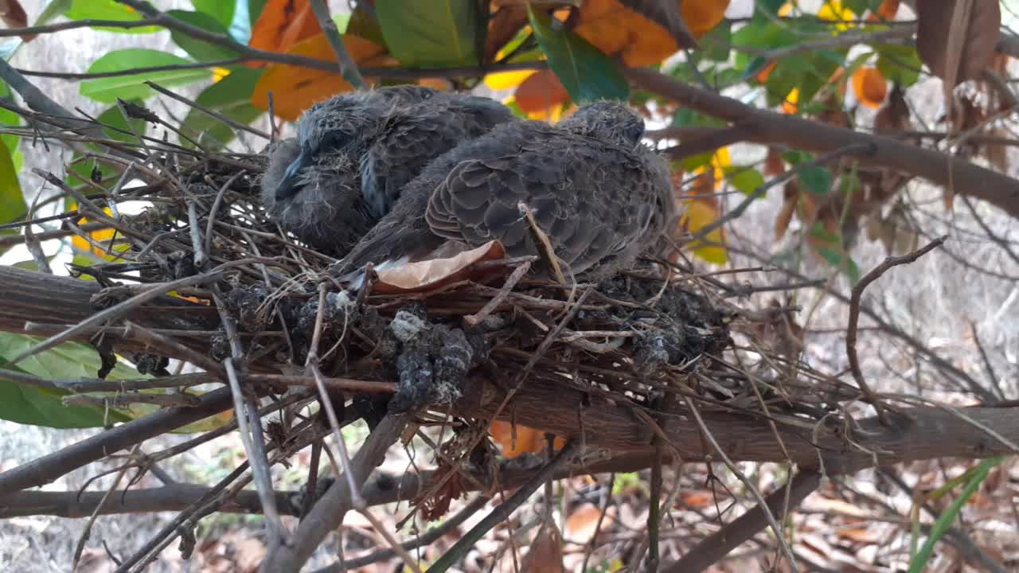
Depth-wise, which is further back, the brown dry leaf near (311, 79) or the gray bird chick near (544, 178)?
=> The brown dry leaf.
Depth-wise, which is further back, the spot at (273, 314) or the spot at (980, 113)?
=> The spot at (980, 113).
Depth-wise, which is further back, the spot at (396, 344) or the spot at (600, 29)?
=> The spot at (600, 29).
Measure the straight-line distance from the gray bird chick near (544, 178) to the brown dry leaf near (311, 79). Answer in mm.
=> Approx. 187 millimetres.
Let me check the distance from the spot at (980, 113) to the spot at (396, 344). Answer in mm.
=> Approx. 466 millimetres.
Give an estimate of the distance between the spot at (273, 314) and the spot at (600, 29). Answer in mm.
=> Approx. 247 millimetres.
